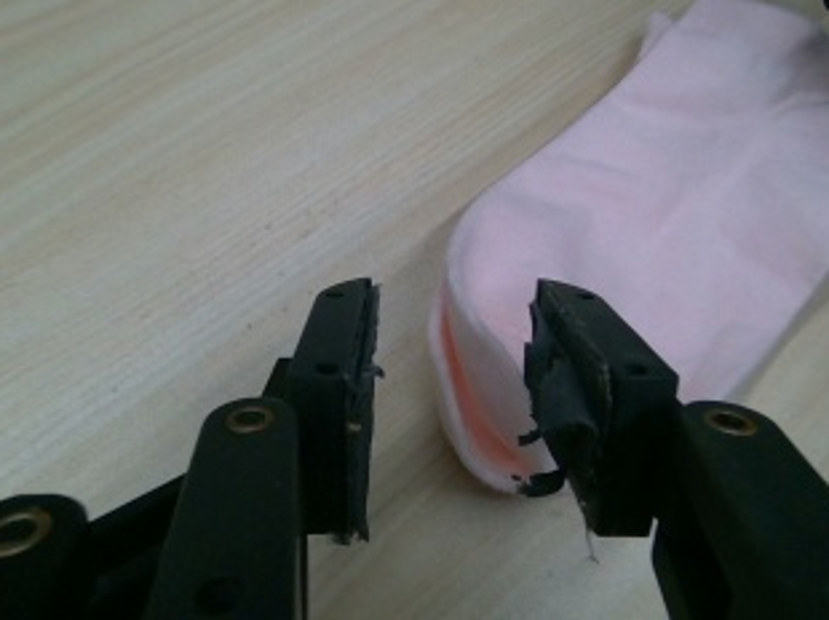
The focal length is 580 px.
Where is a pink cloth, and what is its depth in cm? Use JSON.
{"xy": [709, 188], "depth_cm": 16.8}
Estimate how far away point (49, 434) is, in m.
0.131
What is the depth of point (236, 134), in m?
0.168
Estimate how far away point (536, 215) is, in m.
0.147
